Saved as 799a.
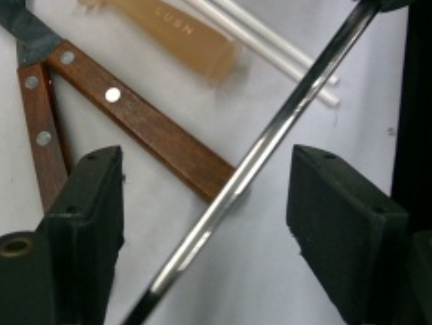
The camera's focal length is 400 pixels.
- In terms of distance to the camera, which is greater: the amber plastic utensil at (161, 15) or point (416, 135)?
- Probably point (416, 135).
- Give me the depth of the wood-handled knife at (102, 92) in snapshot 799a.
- The camera is 6.0 inches from the wood-handled knife at (102, 92) in snapshot 799a.
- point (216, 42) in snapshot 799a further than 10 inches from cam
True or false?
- False.
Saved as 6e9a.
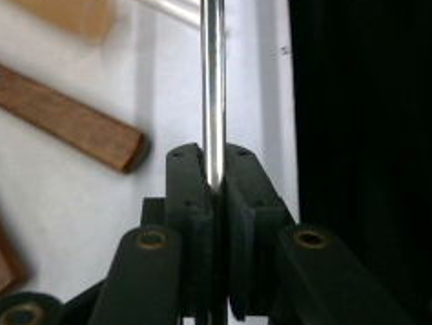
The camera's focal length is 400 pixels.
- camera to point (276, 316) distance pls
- About 3.0 inches.
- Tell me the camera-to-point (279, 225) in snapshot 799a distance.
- Approximately 5.8 inches.
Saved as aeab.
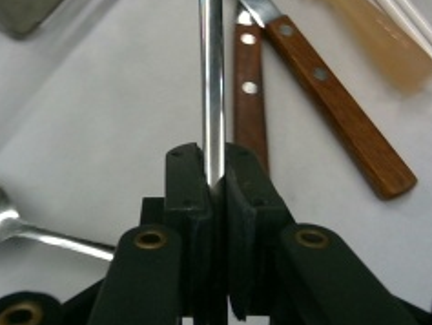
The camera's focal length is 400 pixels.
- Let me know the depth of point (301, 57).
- Estimated at 7.3 inches.
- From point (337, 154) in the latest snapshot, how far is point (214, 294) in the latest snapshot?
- About 4.6 inches.
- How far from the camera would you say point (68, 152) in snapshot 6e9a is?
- It's 5.5 inches away.
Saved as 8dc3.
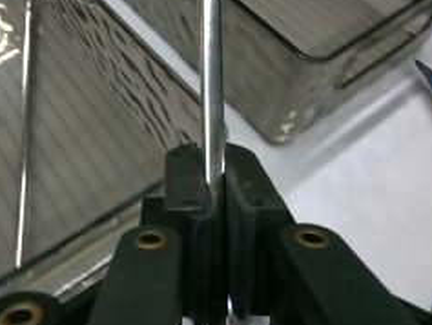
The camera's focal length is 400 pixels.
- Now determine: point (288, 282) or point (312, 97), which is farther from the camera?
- The farther one is point (312, 97).
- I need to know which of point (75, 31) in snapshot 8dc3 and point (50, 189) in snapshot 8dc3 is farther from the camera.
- That's point (75, 31) in snapshot 8dc3.
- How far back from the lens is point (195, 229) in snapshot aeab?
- Maybe 2.9 inches.
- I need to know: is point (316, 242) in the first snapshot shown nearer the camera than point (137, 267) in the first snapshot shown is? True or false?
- True.
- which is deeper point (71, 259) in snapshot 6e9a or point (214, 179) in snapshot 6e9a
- Point (71, 259) in snapshot 6e9a, I'd say.
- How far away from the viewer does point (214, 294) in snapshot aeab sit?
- Estimated at 3.3 inches.
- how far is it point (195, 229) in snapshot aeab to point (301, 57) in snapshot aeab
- My estimate is 5.3 inches.
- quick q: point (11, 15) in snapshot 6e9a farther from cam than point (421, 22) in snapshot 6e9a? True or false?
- False.
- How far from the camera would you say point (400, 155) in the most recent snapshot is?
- Depth: 9.9 inches.
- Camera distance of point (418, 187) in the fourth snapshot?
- Looks like 9.5 inches.
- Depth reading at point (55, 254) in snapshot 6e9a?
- I'd estimate 5.3 inches.
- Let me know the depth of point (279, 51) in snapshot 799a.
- The depth is 6.5 inches.
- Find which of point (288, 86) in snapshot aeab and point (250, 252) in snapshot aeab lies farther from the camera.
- Farther: point (288, 86) in snapshot aeab
